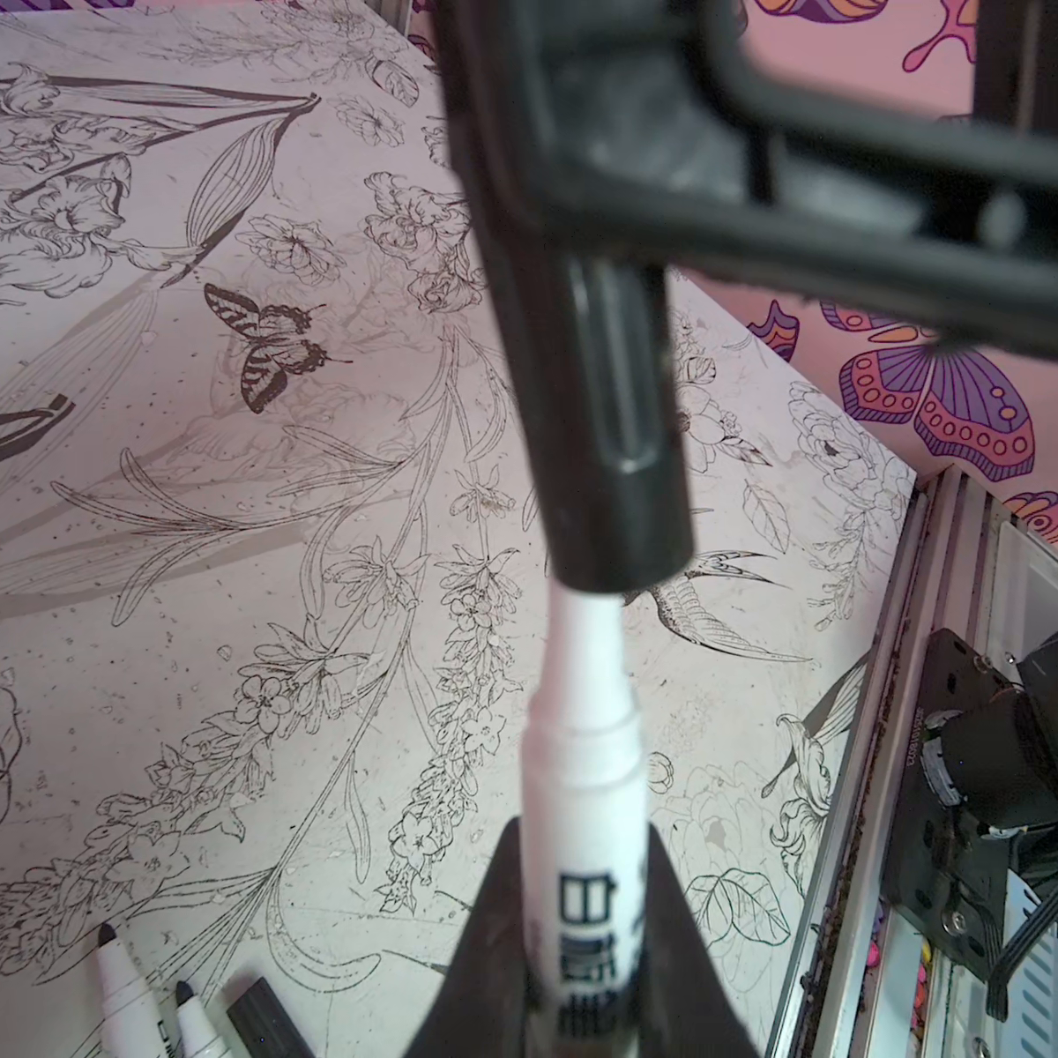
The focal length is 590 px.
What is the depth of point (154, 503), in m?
0.276
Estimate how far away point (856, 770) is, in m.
0.359
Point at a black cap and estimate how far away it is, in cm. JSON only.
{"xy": [261, 1023], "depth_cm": 19.8}
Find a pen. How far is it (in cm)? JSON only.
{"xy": [602, 894], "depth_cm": 6.0}
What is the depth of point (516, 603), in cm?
32.4
